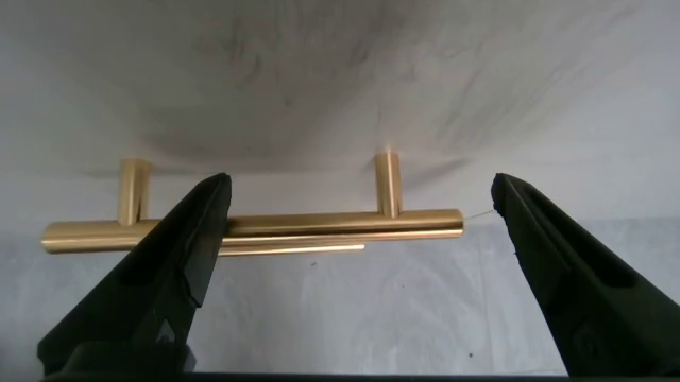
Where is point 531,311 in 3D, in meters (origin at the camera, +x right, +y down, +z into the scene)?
(0.312, 0.198, 0.555)

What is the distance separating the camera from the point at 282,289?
0.52 m

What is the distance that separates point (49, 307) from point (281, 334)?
12.81 inches

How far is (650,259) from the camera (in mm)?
602

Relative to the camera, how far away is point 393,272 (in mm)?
544

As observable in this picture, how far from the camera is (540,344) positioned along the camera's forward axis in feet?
1.80

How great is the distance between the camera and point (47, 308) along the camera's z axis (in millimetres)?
485

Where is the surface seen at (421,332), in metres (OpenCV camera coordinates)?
(0.127, 0.221, 0.530)

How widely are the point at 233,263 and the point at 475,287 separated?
1.249ft

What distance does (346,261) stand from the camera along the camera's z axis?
54.0 cm

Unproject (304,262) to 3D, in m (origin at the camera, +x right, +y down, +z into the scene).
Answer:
(-0.051, 0.113, 0.532)

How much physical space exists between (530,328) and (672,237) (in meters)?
0.34

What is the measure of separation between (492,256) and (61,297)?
650mm

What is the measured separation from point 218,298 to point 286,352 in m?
0.13

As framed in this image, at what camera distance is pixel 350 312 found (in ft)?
1.72

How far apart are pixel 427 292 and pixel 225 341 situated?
12.21 inches

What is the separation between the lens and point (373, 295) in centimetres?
53.3

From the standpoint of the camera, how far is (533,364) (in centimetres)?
54.2
